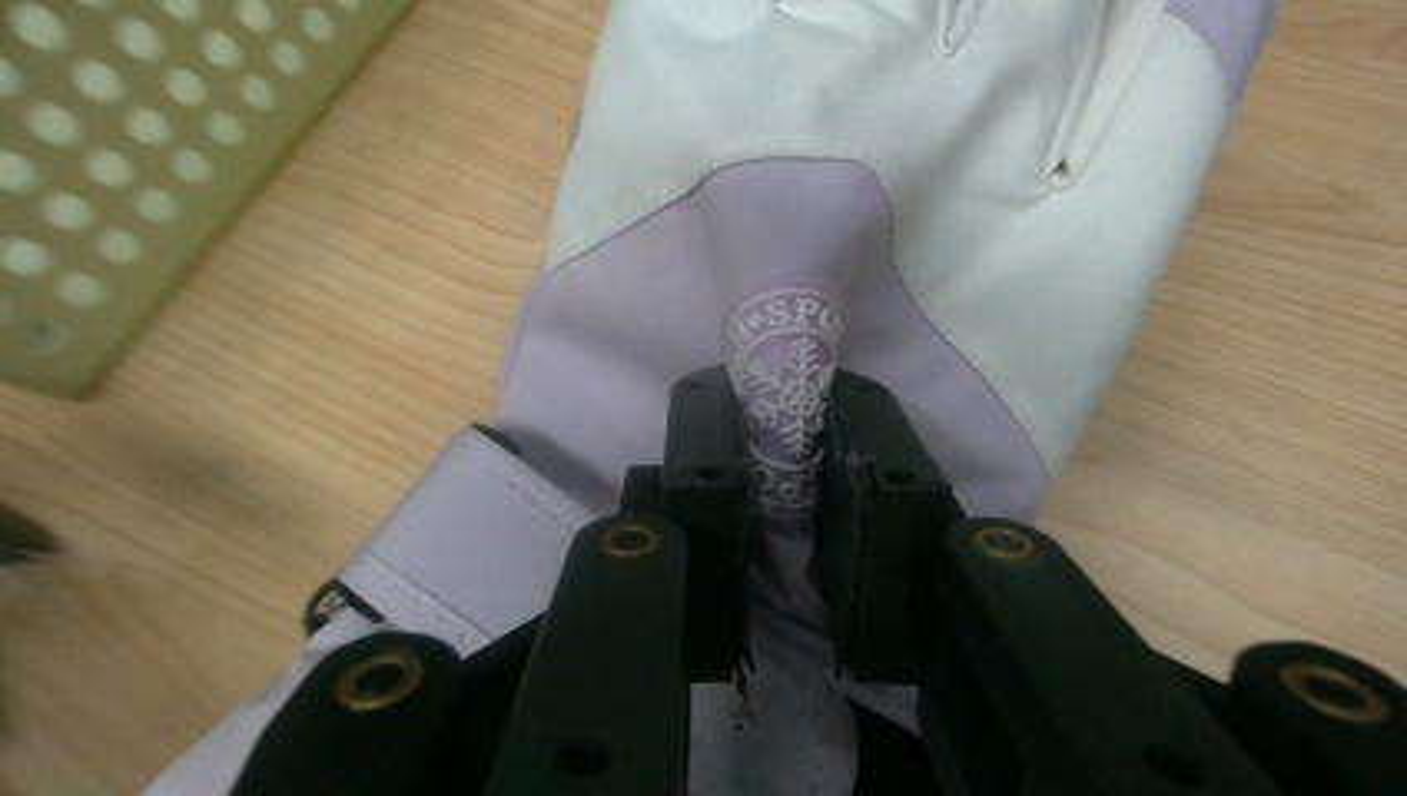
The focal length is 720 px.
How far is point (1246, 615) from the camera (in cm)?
15.1
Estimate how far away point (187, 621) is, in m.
0.176
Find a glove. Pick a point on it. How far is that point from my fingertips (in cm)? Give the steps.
Where the fingertips would meet: at (759, 439), depth ≈ 11.2 cm
Glove: at (881, 180), depth ≈ 9.1 cm
Forward = object depth - fingertip depth = 9.1 - 11.2 = -2.1 cm
Right of the fingertips ≈ 1.4 cm
Down from the fingertips ≈ -3.4 cm
Distance = √(forward² + right² + down²) = √((-2.1)² + 1.4² + (-3.4)²) = 4.2 cm
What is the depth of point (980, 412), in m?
0.100
